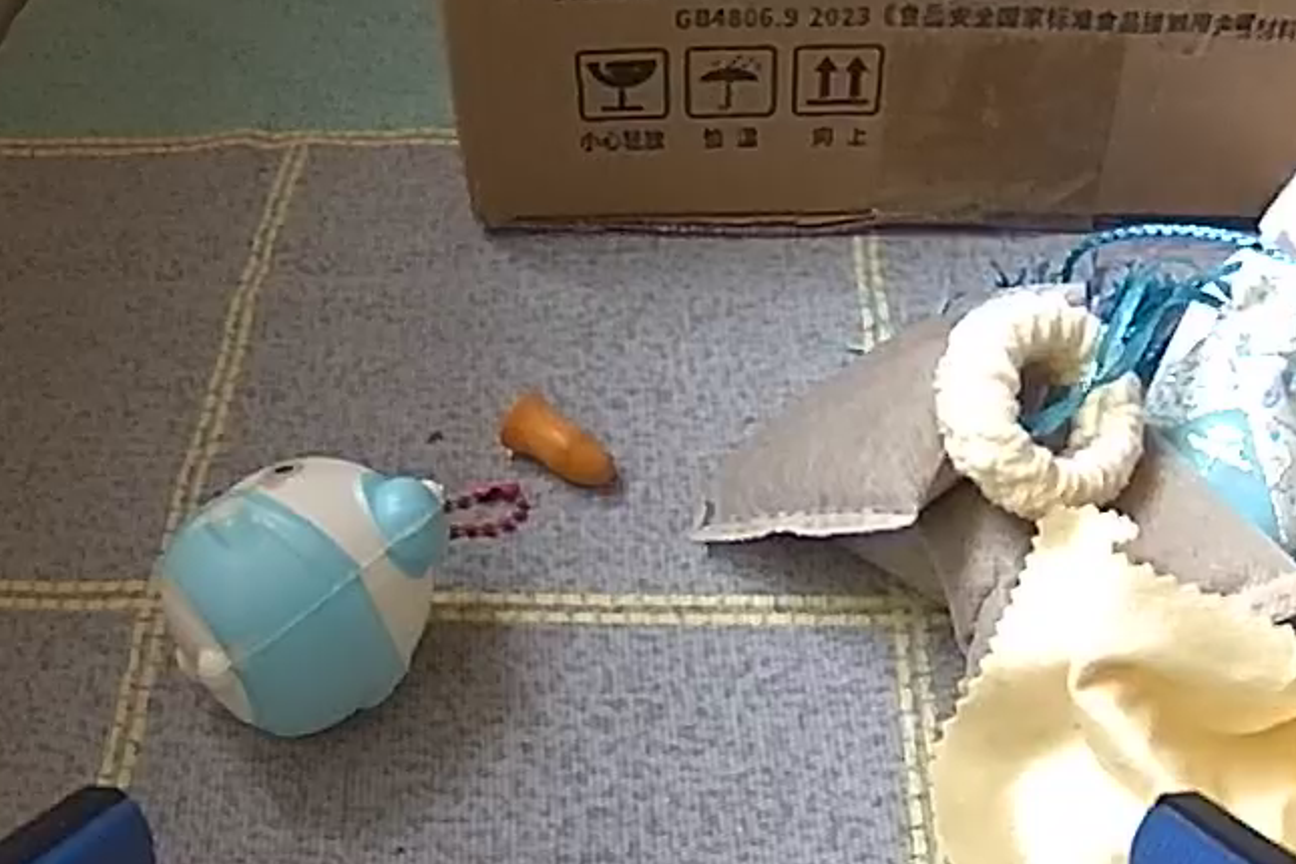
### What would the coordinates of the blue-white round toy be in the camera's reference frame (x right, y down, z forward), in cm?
-5.6, 2.1, 23.6

